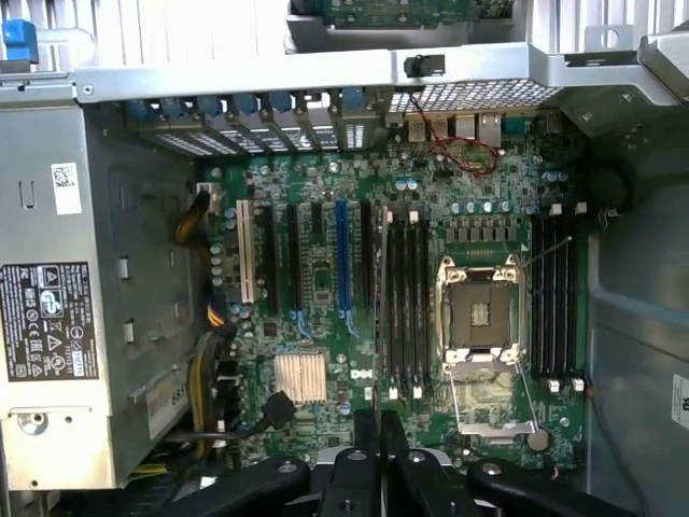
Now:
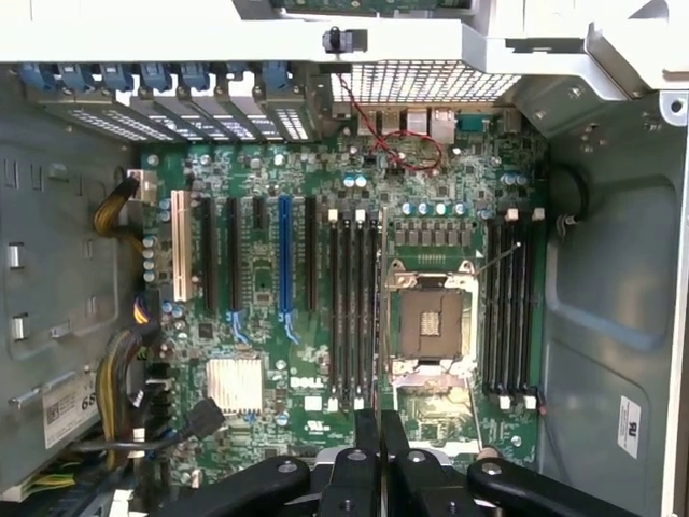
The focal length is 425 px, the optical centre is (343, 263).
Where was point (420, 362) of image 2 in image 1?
[472, 351]
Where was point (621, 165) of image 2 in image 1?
[667, 161]
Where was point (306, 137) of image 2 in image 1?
[360, 145]
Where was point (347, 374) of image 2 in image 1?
[403, 364]
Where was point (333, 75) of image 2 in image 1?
[396, 91]
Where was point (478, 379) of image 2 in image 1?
[526, 365]
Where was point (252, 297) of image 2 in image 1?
[312, 297]
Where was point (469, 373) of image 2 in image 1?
[519, 359]
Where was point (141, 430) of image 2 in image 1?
[222, 422]
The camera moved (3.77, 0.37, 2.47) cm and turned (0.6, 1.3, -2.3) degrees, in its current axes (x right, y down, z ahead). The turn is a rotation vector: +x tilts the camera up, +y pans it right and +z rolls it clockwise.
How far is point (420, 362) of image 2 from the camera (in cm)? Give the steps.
Match in image 1: (472, 351)
Lens distortion: small
Without the rotation = (472, 351) rotated by (-0.6, -1.3, 2.3) degrees = (458, 360)
Shift in x = 458 - 420 = 38 px
Pixels from centre = 458 - 343 = 115 px
Depth = (focal length * move right - pixels from centre * move ahead) / shift = (425 * 3.77 - 115 * 2.47) / 38 = (1602.25 - 284.05) / 38 = 1318.2 / 38 = 34.7 cm
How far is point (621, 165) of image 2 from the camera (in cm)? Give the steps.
Match in image 1: (667, 161)
Lens distortion: small
Without the rotation = (667, 161) rotated by (-0.6, -1.3, 2.3) degrees = (655, 180)
Shift in x = 655 - 621 = 34 px
Pixels from centre = 655 - 343 = 312 px
Depth = (focal length * move right - pixels from centre * move ahead) / shift = (425 * 3.77 - 312 * 2.47) / 34 = (1602.25 - 770.64) / 34 = 831.61 / 34 = 24.5 cm
